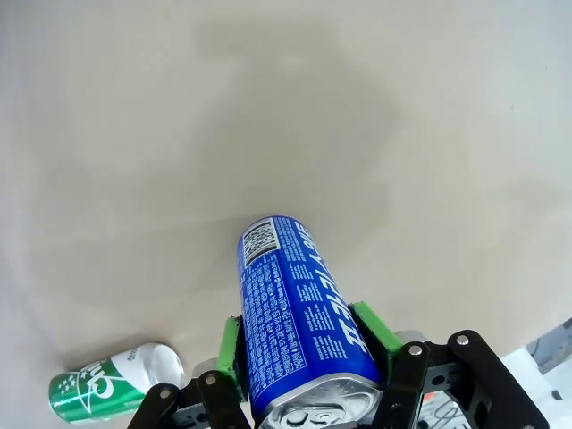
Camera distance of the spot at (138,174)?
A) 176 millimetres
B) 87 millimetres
A
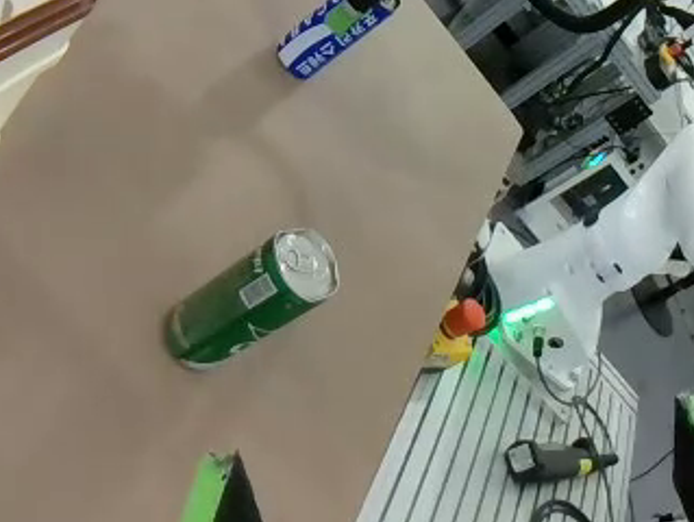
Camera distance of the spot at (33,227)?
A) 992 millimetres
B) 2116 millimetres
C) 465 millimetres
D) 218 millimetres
C
